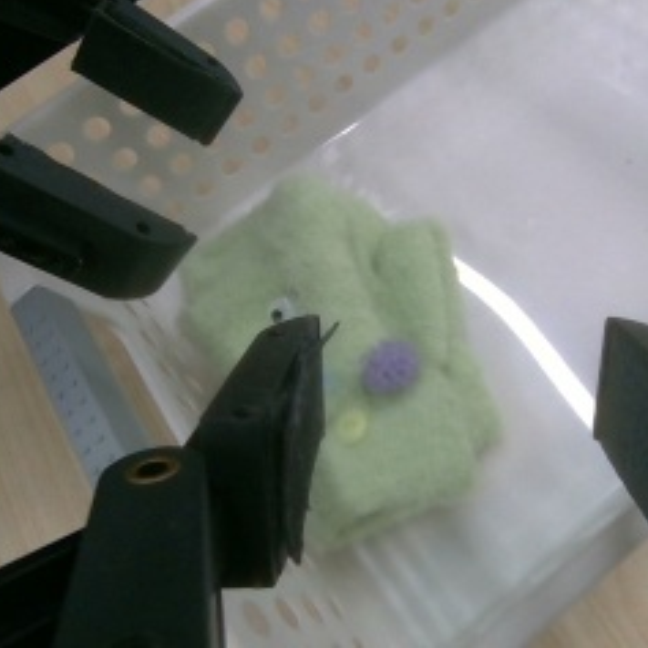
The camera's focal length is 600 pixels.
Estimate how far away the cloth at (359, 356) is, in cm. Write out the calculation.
True size ≈ 10.7 cm
Edges: (270, 196), (440, 501)
Size in the image = √((440 − 270)² + (501 − 196)²) = 349 px
Distance = focal length × true size / size in the image = 600 × 10.7 / 349 = 18.4 cm
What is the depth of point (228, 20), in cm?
21.1
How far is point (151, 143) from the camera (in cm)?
22.1
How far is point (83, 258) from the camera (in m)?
0.126
